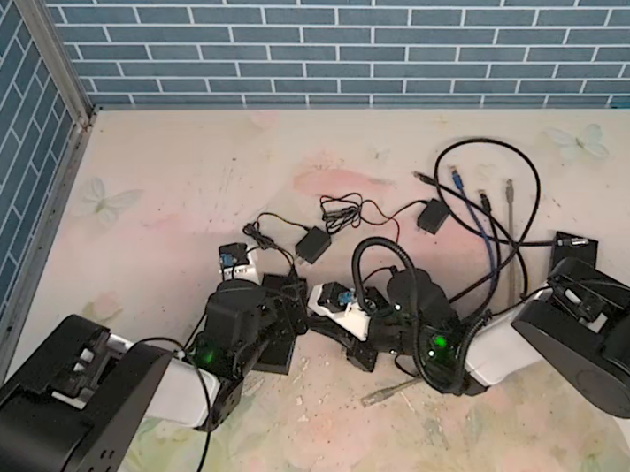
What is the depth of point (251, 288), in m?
0.773
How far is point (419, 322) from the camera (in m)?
0.777
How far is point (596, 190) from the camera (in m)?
1.132
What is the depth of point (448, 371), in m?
0.779
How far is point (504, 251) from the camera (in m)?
1.034
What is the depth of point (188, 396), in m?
0.639
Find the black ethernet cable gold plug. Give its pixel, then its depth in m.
(436, 184), 1.114 m
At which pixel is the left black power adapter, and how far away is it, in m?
(316, 243), 1.030 m
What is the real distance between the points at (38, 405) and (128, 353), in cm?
7.0
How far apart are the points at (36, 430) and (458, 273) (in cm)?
67.0
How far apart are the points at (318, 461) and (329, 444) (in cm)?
2.6
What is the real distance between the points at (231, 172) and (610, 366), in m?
0.761
